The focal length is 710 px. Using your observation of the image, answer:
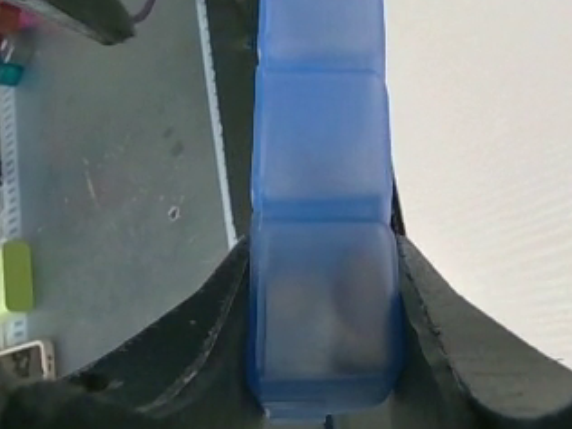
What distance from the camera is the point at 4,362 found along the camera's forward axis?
0.752 m

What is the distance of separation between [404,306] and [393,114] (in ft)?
1.038

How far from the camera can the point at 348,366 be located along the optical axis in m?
0.105

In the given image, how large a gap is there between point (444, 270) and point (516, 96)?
0.100 meters

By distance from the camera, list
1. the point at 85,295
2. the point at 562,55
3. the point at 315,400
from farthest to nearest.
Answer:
the point at 85,295 → the point at 562,55 → the point at 315,400

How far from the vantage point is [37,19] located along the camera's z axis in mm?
757

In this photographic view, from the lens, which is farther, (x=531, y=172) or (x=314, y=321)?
(x=531, y=172)

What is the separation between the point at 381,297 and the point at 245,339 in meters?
0.022

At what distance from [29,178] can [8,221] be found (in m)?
0.065

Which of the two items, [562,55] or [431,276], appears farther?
[562,55]

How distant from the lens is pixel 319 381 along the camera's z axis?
0.346ft

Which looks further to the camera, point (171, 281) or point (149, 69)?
point (149, 69)

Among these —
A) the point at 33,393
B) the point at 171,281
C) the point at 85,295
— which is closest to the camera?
the point at 33,393

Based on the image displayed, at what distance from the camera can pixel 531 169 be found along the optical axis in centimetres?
34.4

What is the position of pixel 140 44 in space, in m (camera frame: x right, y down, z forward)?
(-0.125, -0.147, 0.612)

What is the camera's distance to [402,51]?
405 mm

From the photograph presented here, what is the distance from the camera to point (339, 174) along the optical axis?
0.378 ft

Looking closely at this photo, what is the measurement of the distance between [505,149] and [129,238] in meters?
0.356

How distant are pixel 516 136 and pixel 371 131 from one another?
0.255 metres

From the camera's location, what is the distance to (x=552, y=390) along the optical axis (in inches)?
2.72

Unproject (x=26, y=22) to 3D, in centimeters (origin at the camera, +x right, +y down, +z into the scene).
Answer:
(-27.7, -20.6, 76.4)

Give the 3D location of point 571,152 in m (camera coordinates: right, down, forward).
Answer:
(0.136, -0.029, 0.328)

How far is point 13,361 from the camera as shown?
737mm
